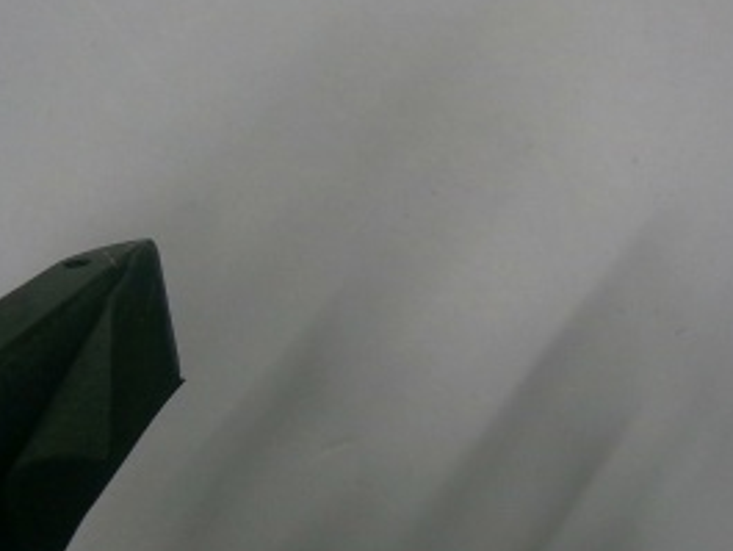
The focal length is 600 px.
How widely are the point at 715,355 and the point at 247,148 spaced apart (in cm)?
10.9

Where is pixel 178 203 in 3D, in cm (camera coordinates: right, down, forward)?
(-3.8, -1.5, 13.1)

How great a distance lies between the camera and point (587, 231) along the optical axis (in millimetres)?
126

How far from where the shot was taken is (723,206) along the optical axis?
0.411 feet

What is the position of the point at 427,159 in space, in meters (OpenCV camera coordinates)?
(0.013, -0.025, 0.131)

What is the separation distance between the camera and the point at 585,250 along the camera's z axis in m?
0.125

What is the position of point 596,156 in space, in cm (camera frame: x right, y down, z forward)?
(5.1, -2.6, 12.9)

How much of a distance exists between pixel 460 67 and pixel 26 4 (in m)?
0.095

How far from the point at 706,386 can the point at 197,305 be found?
0.107m

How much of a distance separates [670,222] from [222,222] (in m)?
0.096

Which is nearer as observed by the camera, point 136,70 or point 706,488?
point 706,488

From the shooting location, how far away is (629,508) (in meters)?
0.113

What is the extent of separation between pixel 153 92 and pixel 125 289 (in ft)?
0.232

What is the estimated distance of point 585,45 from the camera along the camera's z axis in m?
0.135

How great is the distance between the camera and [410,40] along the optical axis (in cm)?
13.7

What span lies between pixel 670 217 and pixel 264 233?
0.088 m

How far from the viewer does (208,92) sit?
136 millimetres

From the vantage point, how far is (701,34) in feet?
0.441

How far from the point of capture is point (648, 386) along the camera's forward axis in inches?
4.64
